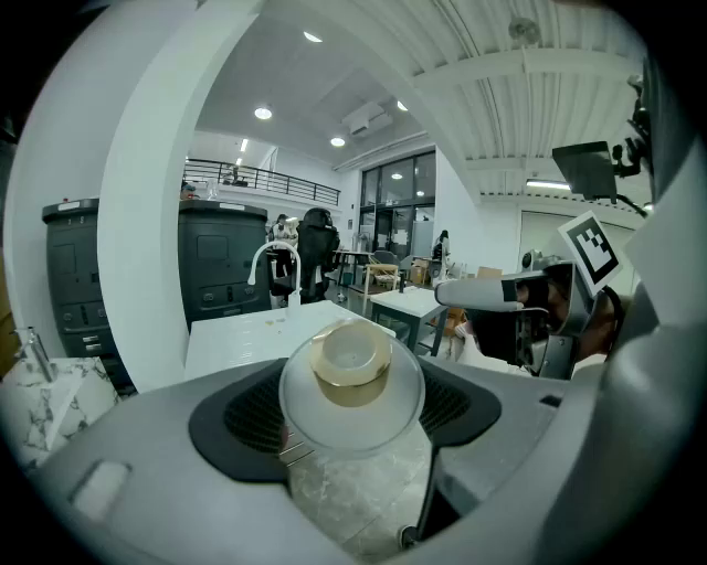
**Which is nearer to the camera, would you say: the spot at pixel 236,181 or the pale yellowish cap at pixel 351,359?**
the pale yellowish cap at pixel 351,359

**What's the depth of the spot at pixel 436,193 in this frame, in m?**
4.24 m

**Tell me the distance from the camera to the spot at pixel 256,164. Use m.**
4.57 m

**Could you estimate how far the spot at pixel 337,192 is from the camera, in m?**
6.80 m

**How far from the pale yellowish cap at pixel 351,359 is the spot at pixel 476,210, in m?**
5.15 m

**If I drew a straight line from the spot at pixel 236,181 to the spot at pixel 256,164, how long would it be, in m?**
0.98 m

